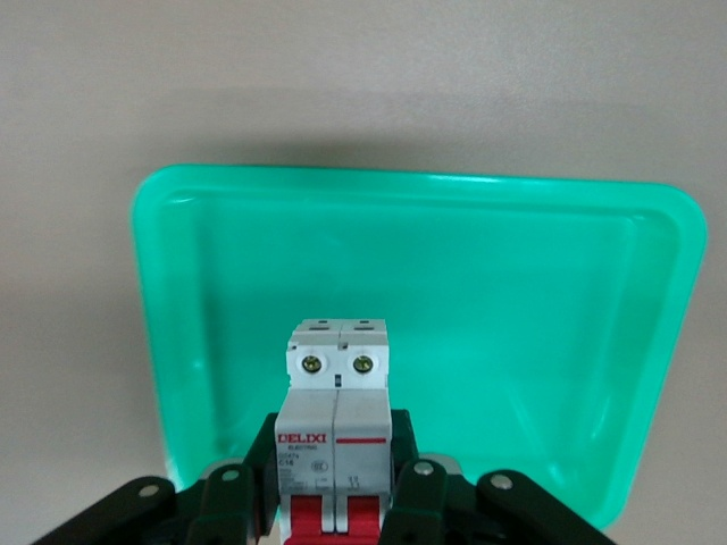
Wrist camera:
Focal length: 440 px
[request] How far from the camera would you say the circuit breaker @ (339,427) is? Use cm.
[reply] roughly 13.7 centimetres
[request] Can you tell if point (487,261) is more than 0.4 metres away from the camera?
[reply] no
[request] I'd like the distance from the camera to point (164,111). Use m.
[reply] roughly 0.264 metres
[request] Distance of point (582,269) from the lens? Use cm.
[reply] roughly 28.3 centimetres
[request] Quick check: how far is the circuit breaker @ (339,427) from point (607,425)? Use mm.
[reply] roughly 252 millimetres
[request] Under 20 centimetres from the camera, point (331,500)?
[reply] yes
